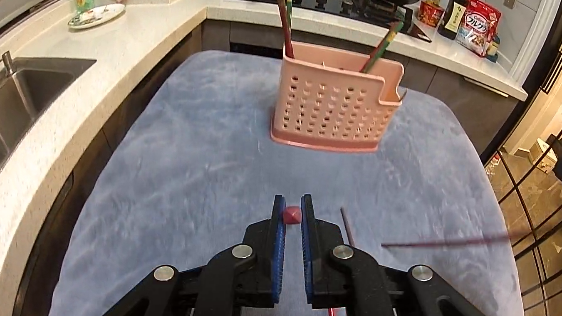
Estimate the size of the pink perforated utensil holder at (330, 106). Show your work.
Real size ≈ 15.9 cm
Opposite edges: (330, 150), (346, 51)
Apparent size = √((346 − 330)² + (150 − 51)²) = 100 px
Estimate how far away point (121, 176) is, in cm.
29.9
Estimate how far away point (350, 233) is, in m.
0.310
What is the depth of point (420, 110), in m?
0.558
